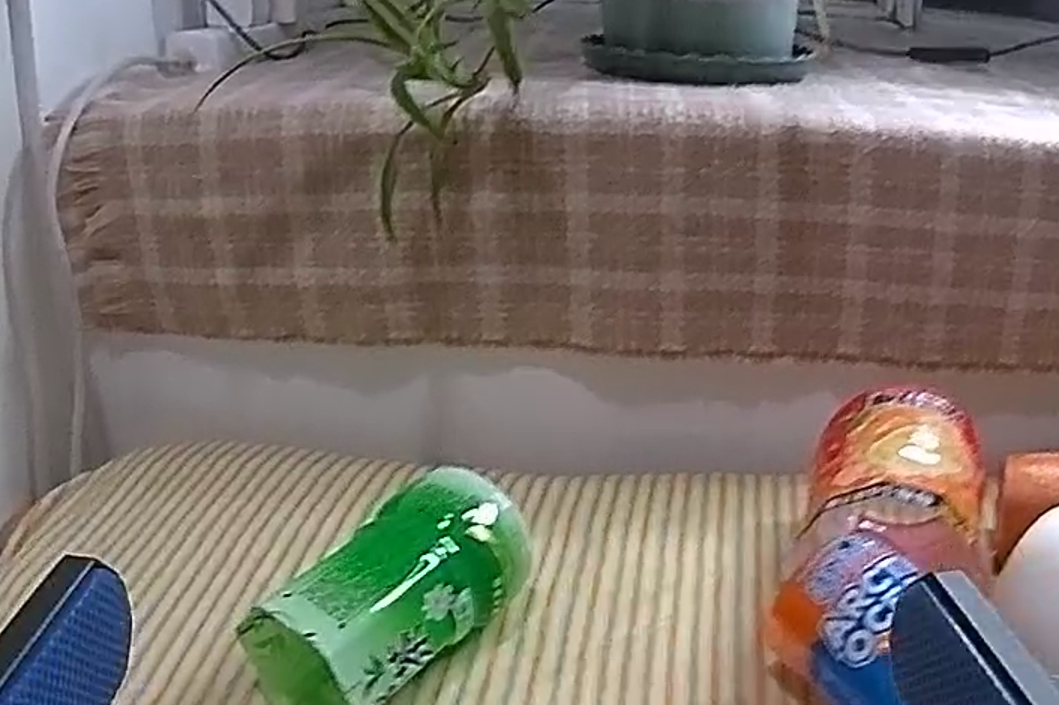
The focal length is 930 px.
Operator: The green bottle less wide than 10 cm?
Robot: Yes.
